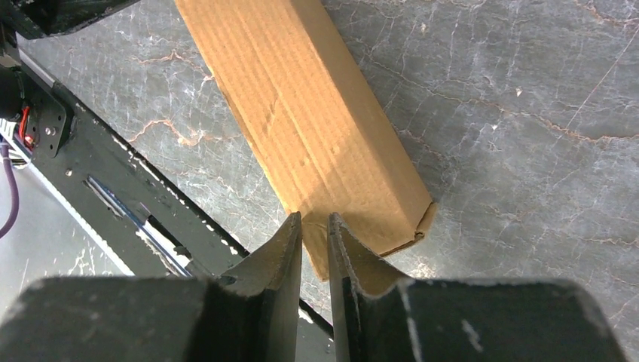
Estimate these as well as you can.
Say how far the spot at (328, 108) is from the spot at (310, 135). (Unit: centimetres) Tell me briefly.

Just about 1.5 cm.

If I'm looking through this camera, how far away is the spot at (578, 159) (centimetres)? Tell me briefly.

I'd estimate 18.8 cm.

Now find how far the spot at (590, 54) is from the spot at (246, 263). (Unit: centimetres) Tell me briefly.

21.7 cm

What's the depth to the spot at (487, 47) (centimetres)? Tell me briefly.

Close to 20.1 cm.

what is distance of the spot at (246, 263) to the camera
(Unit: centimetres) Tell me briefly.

8.8 cm or so.

